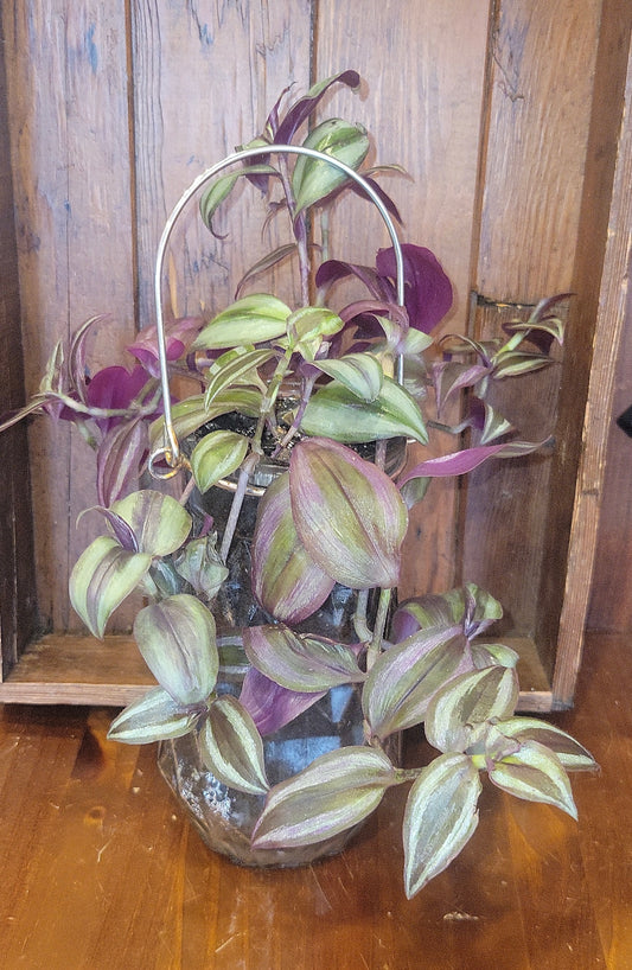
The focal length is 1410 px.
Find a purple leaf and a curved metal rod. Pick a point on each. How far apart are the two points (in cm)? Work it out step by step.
Purple leaf: at (468, 459), depth ≈ 57.9 cm
Curved metal rod: at (161, 251), depth ≈ 57.7 cm
Offset in the image plane ≈ 15.2 cm
Depth offset = 57.9 - 57.7 = 0.2 cm
Straight-line distance = sqrt(offset in the image plane^2 + depth offset^2) = sqrt(15.2^2 + 0.2^2) = 15.2 cm
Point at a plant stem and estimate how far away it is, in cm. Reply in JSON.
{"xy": [297, 230], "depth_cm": 64.8}
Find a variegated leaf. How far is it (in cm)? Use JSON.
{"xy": [439, 818], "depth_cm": 53.6}
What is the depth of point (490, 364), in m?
0.671
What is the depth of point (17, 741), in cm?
75.7
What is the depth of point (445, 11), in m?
0.736
